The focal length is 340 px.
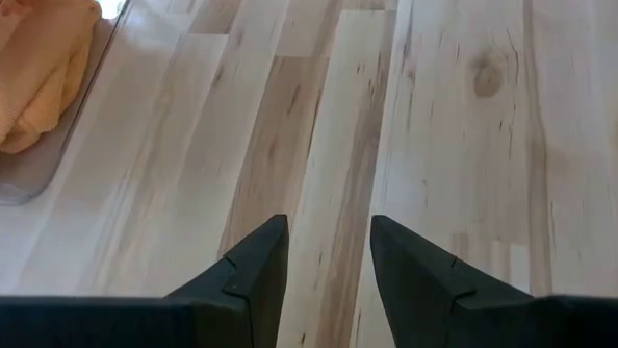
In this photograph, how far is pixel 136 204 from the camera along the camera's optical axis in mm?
230

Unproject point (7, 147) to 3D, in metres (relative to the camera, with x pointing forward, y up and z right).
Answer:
(0.243, 0.020, -0.223)

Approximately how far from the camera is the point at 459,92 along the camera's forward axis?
0.746 ft

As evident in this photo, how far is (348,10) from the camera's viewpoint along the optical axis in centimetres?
26.8

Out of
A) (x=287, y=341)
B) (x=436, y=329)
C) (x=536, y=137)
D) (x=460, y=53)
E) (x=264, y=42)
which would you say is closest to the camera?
(x=436, y=329)

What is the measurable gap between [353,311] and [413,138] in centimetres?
11.3

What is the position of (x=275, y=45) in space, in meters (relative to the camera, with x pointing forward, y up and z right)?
(0.266, 0.102, -0.027)

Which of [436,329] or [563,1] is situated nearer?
[436,329]

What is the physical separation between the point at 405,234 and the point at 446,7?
233mm

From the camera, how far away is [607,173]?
0.638ft

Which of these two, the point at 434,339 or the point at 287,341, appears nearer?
the point at 434,339

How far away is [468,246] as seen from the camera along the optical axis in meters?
0.191

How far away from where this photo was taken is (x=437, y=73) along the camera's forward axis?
0.235 metres

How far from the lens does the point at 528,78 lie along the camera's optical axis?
22.4 cm

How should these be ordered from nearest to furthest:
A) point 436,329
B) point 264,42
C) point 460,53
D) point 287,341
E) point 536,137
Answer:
point 436,329
point 287,341
point 536,137
point 460,53
point 264,42

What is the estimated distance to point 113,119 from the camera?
0.857ft

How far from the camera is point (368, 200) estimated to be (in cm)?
20.9

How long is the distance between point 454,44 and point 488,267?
0.155 m

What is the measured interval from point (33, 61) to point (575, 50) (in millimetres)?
371

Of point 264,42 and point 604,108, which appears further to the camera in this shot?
point 264,42

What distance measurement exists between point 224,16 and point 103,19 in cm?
11.9

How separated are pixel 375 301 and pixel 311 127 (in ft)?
0.387

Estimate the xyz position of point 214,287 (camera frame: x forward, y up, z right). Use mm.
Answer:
(61, -21, -17)
